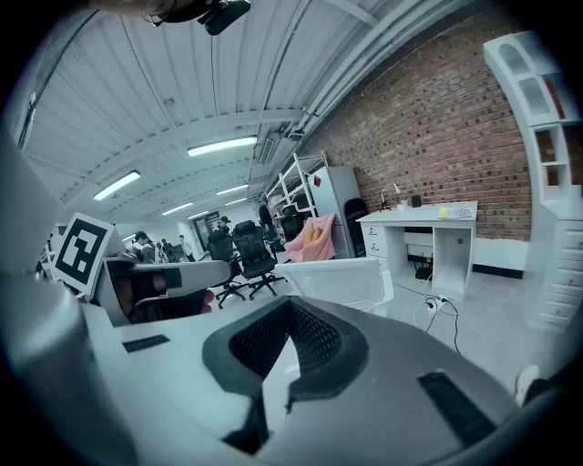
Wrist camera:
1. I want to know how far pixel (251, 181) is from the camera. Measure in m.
~5.4 m.
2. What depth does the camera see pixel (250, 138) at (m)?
~2.1 m.
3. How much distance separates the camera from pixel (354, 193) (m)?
~1.9 m.
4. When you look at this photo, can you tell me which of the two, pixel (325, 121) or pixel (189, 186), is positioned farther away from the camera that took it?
Pixel (189, 186).
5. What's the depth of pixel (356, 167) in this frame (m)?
~1.9 m.
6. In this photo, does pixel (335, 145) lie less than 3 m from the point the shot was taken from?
Yes.
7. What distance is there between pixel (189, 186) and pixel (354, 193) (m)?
~4.9 m.
